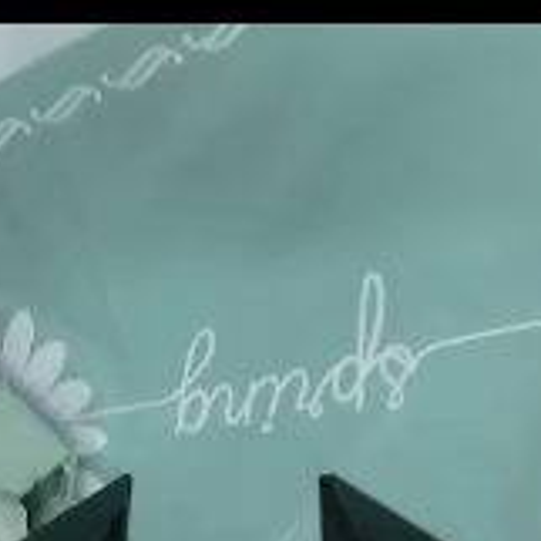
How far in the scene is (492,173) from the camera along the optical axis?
0.236 m

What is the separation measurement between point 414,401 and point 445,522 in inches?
1.70

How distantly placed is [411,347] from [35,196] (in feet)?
0.517

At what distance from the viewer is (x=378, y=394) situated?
260 millimetres

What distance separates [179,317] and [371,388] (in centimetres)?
7.6

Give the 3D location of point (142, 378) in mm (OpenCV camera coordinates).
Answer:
(-50, 42, 297)

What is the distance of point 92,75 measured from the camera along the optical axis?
285mm

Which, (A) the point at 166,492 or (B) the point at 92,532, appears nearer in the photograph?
(B) the point at 92,532

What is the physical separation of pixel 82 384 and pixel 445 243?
156 mm

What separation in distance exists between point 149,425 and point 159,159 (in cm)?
10.3

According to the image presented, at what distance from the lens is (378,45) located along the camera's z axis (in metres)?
0.243

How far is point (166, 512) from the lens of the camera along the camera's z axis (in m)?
0.303

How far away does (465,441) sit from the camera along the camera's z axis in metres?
0.250

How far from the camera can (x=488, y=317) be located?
9.53 inches

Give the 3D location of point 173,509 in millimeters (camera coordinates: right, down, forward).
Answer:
(-39, 96, 301)

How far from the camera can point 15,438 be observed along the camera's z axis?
309mm

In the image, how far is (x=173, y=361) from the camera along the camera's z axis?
0.290m

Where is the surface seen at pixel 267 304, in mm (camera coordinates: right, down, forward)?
(-1, 12, 271)

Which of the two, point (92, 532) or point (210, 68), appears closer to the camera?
point (92, 532)

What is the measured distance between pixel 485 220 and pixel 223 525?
15.1 centimetres
